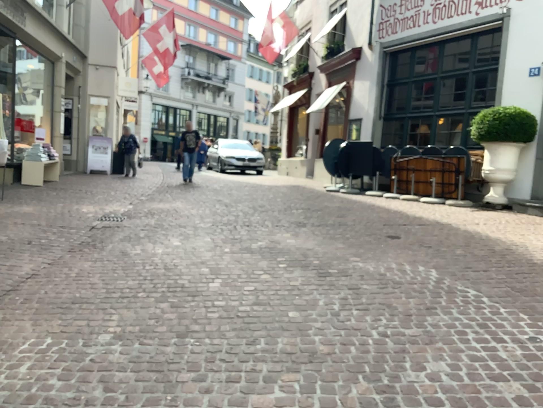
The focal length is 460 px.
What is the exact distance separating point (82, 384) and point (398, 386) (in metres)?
1.61

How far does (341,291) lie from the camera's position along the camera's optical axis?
3.67 meters

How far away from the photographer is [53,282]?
3865 mm

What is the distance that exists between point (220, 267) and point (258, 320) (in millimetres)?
1238

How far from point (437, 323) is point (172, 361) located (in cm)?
174

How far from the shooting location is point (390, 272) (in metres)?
4.17

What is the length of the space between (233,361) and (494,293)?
2.26 m

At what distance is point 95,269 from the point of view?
13.7 feet

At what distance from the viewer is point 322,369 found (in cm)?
248

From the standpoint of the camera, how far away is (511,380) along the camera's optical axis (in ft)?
7.80

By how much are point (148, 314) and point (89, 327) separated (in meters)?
0.40

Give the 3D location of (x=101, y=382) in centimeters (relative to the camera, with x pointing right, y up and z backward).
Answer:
(-85, -92, -236)

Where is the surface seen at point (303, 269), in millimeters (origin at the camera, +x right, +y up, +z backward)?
(335, -607, -4223)

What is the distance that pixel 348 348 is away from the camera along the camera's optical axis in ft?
8.93

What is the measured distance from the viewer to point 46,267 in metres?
4.25

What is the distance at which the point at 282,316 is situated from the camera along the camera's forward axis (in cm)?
317

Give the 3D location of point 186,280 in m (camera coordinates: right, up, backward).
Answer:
(-0.69, -0.65, -3.91)
